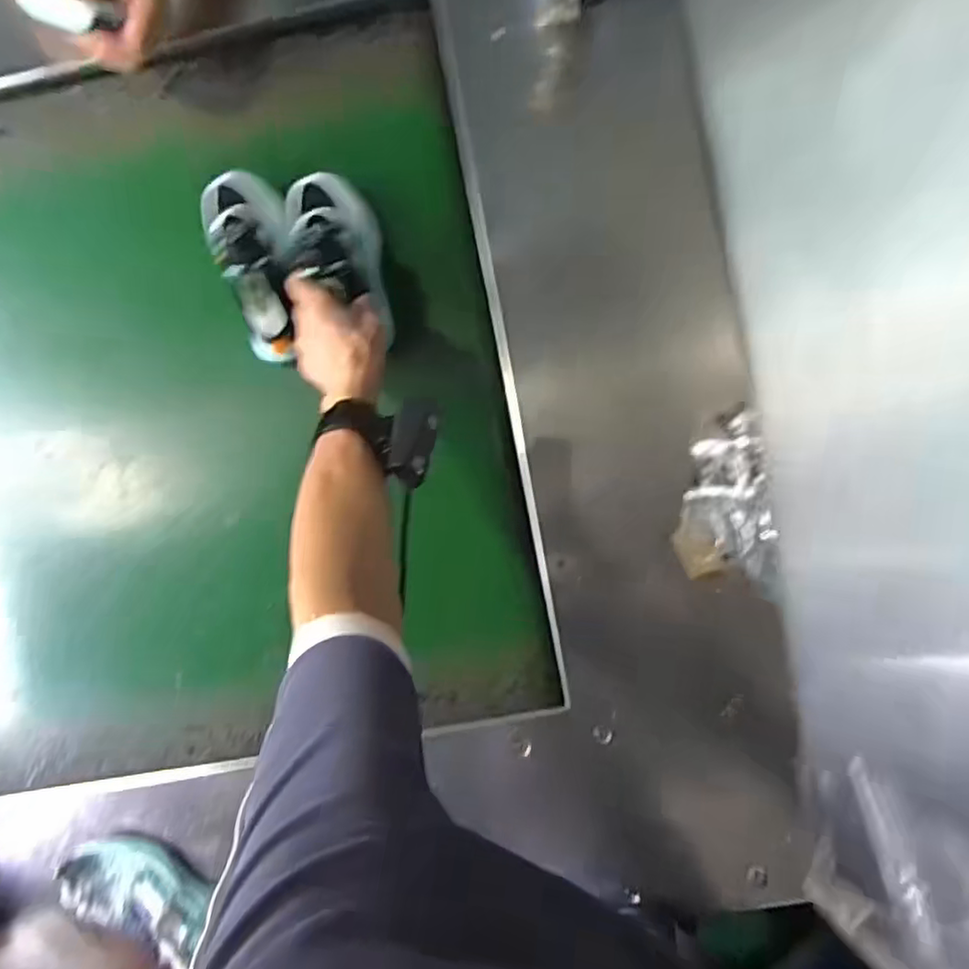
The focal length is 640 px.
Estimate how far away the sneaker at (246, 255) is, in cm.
65.0
